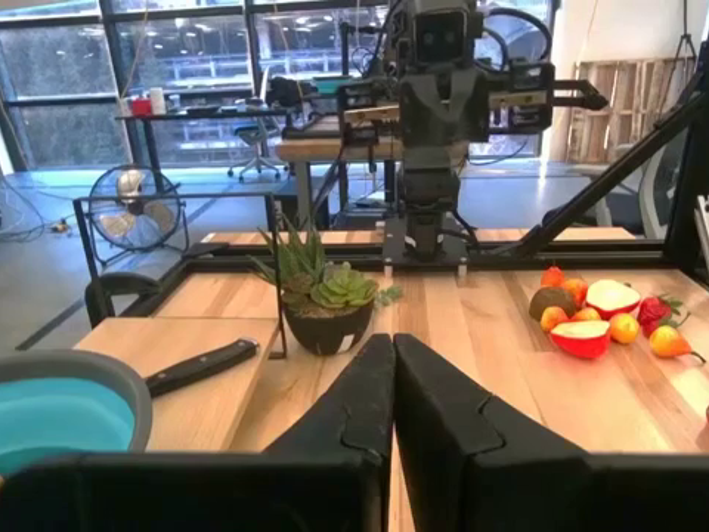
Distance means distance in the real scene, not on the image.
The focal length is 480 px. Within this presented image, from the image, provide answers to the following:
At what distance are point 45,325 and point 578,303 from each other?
2.476 metres

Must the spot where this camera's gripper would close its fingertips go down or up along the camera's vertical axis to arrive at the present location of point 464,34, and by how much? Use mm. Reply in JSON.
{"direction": "up", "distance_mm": 214}

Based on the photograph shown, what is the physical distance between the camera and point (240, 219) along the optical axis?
11.222 ft

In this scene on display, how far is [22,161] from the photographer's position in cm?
438.4

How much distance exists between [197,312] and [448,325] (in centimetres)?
32.1

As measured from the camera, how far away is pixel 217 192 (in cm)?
369.7

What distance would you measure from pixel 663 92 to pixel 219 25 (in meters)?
3.590

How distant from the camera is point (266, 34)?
3822mm

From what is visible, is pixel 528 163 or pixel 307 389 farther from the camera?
pixel 528 163

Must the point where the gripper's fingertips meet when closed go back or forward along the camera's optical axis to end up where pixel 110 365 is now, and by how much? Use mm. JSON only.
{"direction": "forward", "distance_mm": 180}

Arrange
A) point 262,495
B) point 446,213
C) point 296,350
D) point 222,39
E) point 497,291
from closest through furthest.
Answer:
point 262,495 < point 296,350 < point 497,291 < point 446,213 < point 222,39

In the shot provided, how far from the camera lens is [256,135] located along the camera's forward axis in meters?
3.808

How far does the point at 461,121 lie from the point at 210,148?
3.846m

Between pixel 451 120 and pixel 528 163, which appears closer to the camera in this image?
pixel 451 120

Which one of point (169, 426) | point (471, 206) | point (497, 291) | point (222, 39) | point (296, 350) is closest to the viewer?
point (169, 426)

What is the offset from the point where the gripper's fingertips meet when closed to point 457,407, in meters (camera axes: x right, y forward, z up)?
(0.005, -0.040, 0.000)

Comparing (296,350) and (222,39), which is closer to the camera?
(296,350)

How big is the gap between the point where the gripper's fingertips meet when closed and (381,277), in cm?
59.4

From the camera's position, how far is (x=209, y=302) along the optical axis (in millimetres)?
648

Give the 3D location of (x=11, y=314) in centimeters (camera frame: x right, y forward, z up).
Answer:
(-176.0, 242.6, -24.6)

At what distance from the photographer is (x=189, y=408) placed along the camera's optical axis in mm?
375

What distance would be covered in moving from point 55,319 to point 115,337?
7.359 feet

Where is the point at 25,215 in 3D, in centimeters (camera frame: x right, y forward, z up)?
(-256.3, 370.2, 39.8)

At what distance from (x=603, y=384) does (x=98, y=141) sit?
480.7 centimetres

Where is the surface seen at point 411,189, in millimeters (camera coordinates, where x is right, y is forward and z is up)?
(78, 658, 104)

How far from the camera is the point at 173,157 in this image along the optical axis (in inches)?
155.39

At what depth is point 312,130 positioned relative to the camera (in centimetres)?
212.4
